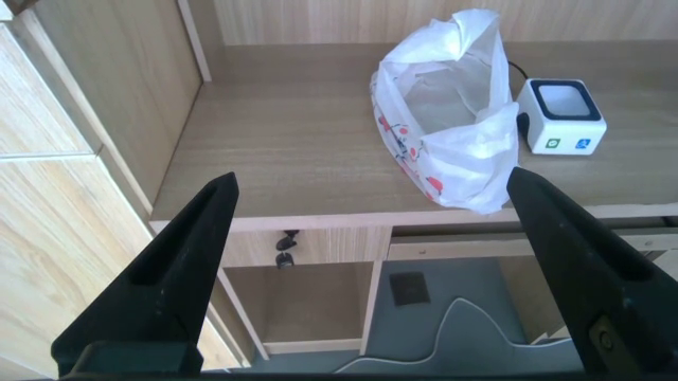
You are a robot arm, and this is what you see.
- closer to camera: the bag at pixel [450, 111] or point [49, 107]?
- Point [49, 107]
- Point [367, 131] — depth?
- ~53.5 cm
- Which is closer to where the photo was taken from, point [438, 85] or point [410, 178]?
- Point [410, 178]
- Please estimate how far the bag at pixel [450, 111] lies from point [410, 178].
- ~17.7 cm
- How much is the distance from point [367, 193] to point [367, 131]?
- ~12.5 cm
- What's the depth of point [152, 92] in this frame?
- ~43.8 cm
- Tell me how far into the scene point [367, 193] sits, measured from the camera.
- ~45.6 cm
